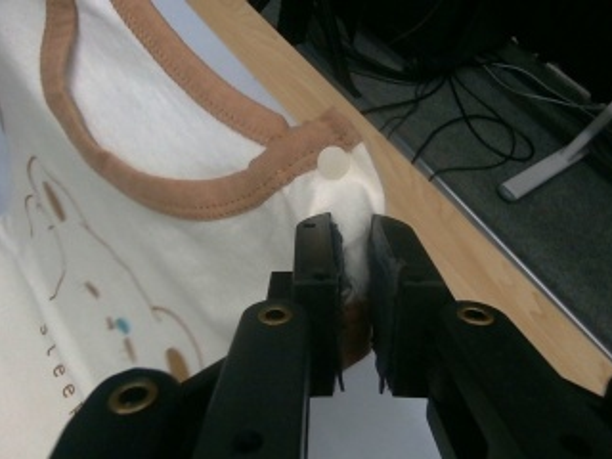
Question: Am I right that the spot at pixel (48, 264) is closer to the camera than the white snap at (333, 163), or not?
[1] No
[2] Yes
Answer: [1]

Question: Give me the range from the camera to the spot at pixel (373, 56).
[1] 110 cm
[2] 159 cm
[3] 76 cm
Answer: [2]

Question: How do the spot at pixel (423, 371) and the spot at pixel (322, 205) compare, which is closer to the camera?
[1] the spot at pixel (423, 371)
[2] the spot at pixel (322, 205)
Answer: [1]

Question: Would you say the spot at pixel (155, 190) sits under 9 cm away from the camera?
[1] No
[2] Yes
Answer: [1]

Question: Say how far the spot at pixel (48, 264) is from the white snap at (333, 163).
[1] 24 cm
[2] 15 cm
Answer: [1]

